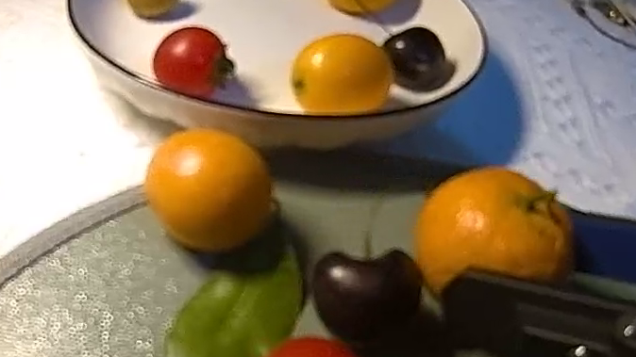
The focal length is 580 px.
With respect to the camera, is the white plate at (268, 25) moved farther or closer when it's brought to the dark cherry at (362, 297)?
closer
In the photo, is the green leaf further right or further left than the dark cherry?
left
Considering only width, is the dark cherry too wide to pass between fingers opened to 0.04 m?
no
To reach the white plate at (268, 25), which is stationary, would the green leaf move closer to the camera or farther from the camera?
farther
